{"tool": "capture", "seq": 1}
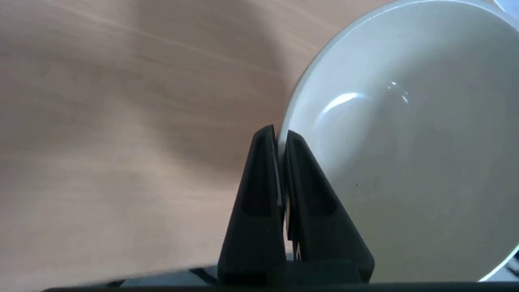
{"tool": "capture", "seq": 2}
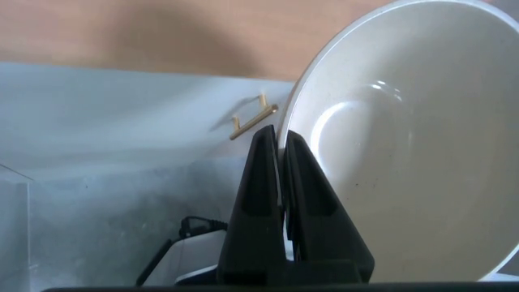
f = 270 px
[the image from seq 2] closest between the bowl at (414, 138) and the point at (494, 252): The point at (494, 252).
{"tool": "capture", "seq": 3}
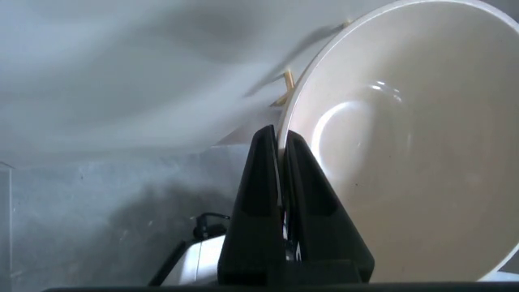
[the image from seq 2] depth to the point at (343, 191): 19.0 cm.
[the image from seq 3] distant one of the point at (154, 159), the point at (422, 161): The point at (154, 159).
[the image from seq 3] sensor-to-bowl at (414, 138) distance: 19.7 cm.
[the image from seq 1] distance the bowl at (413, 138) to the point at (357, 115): 4.6 cm.
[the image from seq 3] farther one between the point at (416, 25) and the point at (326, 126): The point at (326, 126).
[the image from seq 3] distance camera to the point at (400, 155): 19.9 cm.
